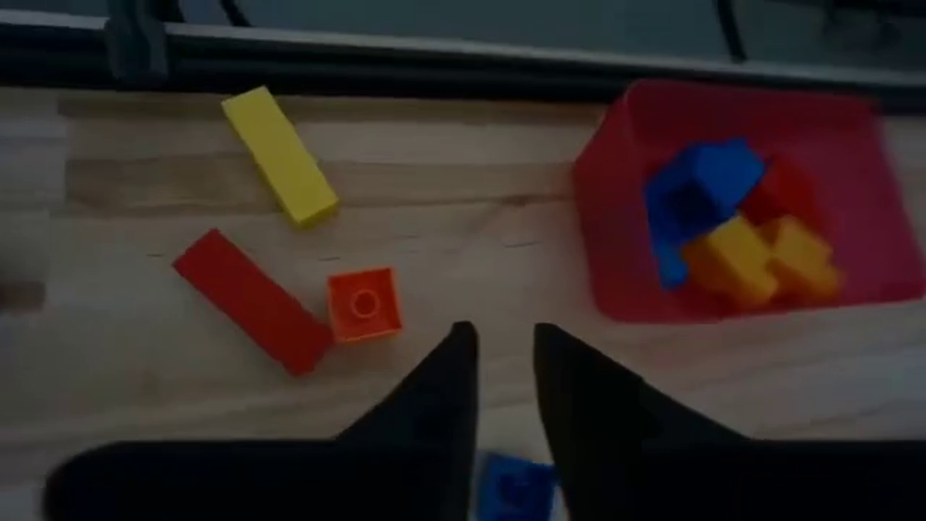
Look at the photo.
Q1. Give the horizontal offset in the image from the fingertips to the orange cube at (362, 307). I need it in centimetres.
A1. left 5.9 centimeters

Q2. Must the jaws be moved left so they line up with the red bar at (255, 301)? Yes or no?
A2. yes

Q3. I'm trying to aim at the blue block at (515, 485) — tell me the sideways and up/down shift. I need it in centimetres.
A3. right 1.4 centimeters; down 12.7 centimeters

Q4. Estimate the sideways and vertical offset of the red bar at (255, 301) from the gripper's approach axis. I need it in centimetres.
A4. left 10.6 centimeters; down 3.3 centimeters

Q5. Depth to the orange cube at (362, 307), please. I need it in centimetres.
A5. around 21.9 centimeters

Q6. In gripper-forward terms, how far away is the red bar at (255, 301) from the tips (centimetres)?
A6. around 9.7 centimeters

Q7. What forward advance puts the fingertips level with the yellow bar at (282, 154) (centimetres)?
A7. around 13.9 centimeters

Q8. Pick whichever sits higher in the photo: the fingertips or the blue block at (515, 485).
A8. the fingertips

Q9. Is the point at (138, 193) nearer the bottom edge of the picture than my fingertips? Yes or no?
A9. no

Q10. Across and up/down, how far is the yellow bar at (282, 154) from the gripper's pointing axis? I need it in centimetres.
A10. left 10.2 centimeters; up 2.8 centimeters

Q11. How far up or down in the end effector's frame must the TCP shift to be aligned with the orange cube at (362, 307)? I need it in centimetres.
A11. down 3.8 centimeters

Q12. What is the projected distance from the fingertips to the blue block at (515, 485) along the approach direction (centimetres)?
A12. around 8.4 centimeters

